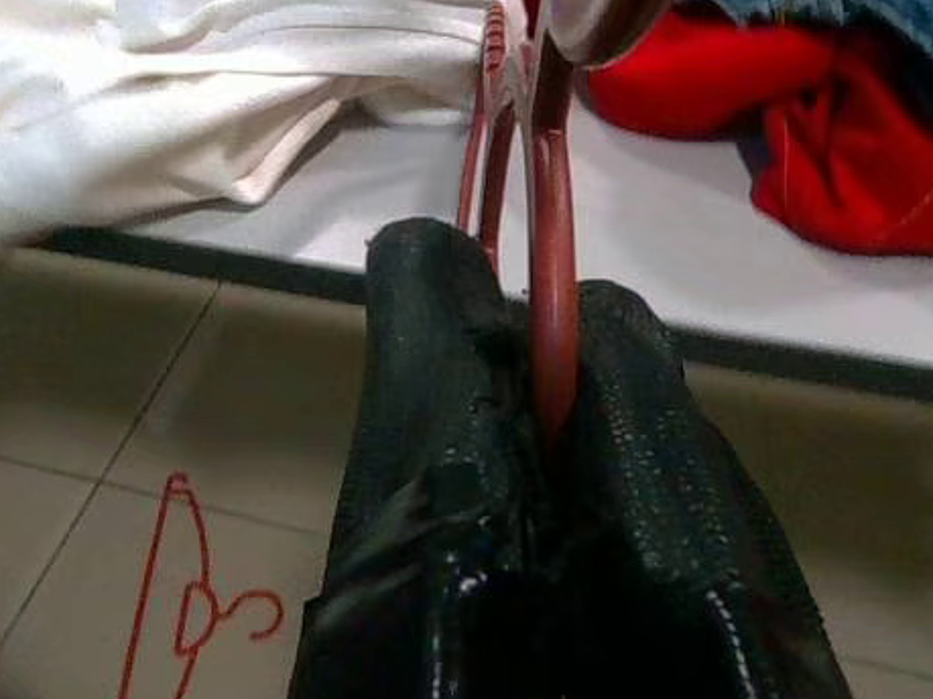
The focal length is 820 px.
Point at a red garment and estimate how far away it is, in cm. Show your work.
Pixel: (862, 179)
Endpoints: (838, 249), (869, 30)
Apparent size = sqrt((869 - 838)**2 + (249 - 30)**2) = 221 px
Actual size ~ 6.5 cm
Distance from the camera = focal length * actual size / apparent size = 820 * 6.5 / 221 = 24.1 cm
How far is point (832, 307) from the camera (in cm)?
23.8
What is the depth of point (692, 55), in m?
0.275
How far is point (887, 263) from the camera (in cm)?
24.9
